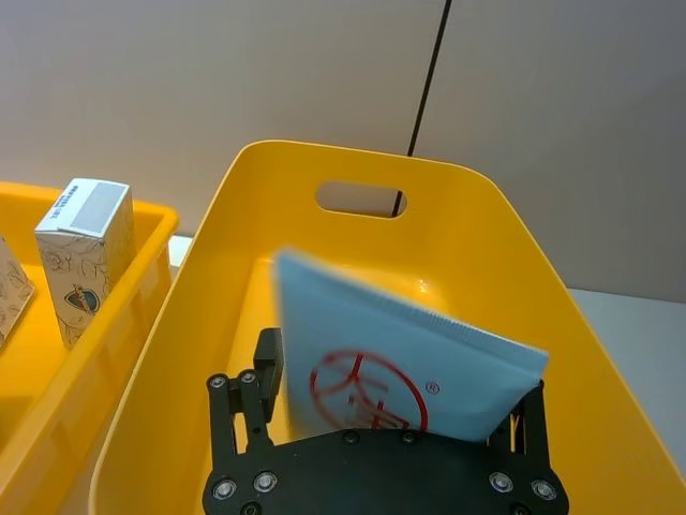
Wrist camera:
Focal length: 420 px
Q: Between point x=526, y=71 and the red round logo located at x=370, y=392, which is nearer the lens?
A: the red round logo located at x=370, y=392
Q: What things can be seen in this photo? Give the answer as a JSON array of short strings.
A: ["black gripper", "light blue package with a red logo", "yellow bins", "patterned cardboard boxes", "pale wall"]
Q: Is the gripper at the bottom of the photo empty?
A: No, it is holding a light blue item.
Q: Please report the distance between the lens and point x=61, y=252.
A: 235 millimetres
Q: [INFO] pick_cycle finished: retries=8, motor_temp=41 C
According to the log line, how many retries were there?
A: 8 retries
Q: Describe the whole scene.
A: A black gripper holds a light blue package with a red emblem over a yellow bin that has a handle slot. To the left, another yellow bin contains boxes decorated with line drawings. A plain pale wall with a dark line on it stands behind the bins.
